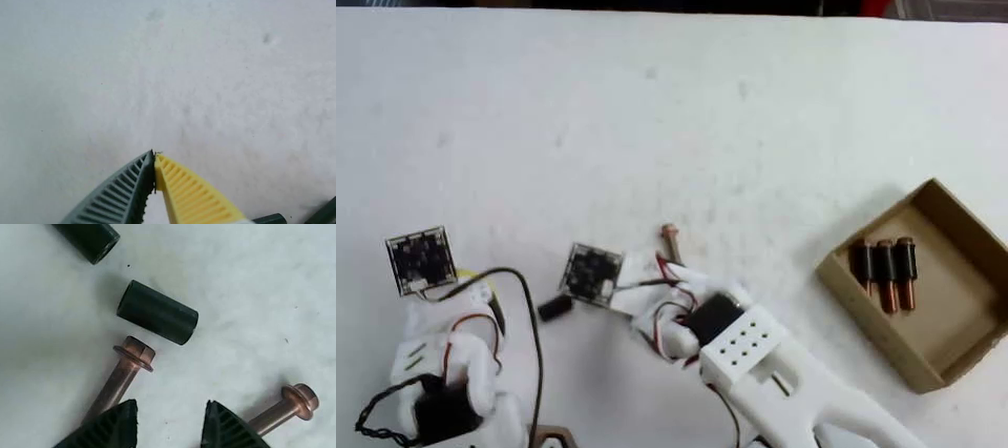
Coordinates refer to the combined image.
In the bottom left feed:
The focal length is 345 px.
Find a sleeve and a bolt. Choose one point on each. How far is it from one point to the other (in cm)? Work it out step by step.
Sleeve: pixel (157, 312), depth ≈ 15.1 cm
Bolt: pixel (113, 387), depth ≈ 15.7 cm
Difference in the image plane ≈ 3.9 cm
Depth difference = 15.7 − 15.1 = 0.6 cm
Straight-line distance = √(difference in the image plane² + depth difference²) = √(3.9² + 0.6²) = 3.9 cm
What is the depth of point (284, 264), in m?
0.184
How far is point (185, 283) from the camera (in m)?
0.171
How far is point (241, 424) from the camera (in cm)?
11.6
